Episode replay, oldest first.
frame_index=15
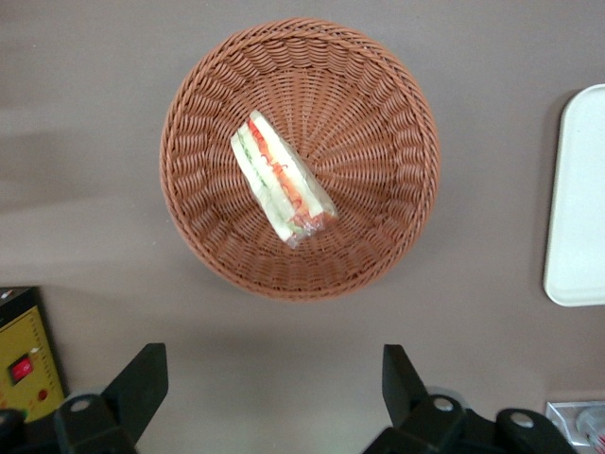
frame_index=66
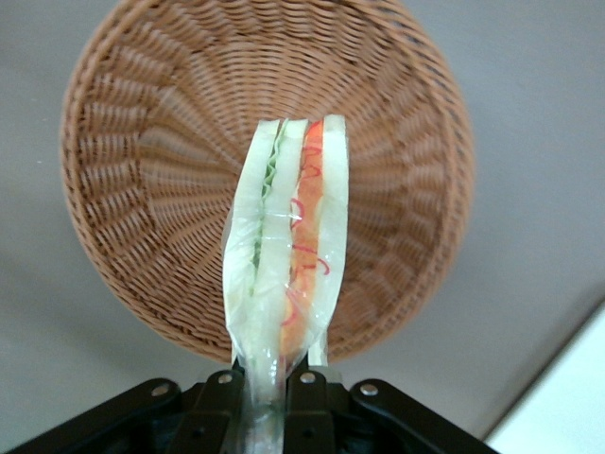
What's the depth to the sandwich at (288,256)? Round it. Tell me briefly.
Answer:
About 14cm from the camera.
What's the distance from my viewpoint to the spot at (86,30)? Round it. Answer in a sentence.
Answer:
I'd estimate 29cm.
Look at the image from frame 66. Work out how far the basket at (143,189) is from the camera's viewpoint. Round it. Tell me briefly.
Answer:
Roughly 31cm.
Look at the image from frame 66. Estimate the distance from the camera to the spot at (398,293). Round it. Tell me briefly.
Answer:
Close to 27cm.
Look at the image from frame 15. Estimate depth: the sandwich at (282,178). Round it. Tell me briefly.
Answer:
34cm, roughly.
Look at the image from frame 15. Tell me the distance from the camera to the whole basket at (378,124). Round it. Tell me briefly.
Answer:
41cm from the camera.
